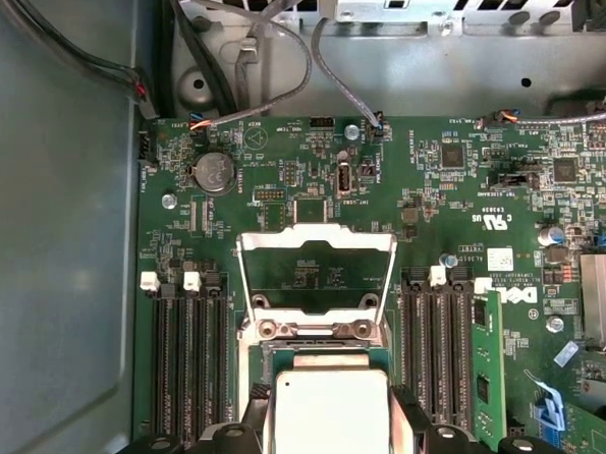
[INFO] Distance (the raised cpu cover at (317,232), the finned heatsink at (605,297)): 14.7 centimetres
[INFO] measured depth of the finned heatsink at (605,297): 18.8 centimetres
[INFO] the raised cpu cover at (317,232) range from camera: 15.2 centimetres
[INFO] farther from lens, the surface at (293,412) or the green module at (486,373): the green module at (486,373)
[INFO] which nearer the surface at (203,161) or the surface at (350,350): the surface at (350,350)
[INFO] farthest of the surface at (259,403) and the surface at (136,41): the surface at (136,41)
